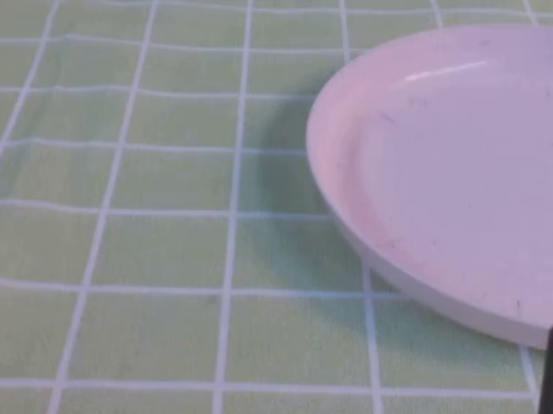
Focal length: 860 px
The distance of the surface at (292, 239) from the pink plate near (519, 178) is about 0.097 m.
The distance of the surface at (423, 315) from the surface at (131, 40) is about 0.214 m.
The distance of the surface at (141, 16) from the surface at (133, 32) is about 0.017 m.
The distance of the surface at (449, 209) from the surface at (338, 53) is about 0.123 m.
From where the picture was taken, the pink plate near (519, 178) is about 0.344 m away.
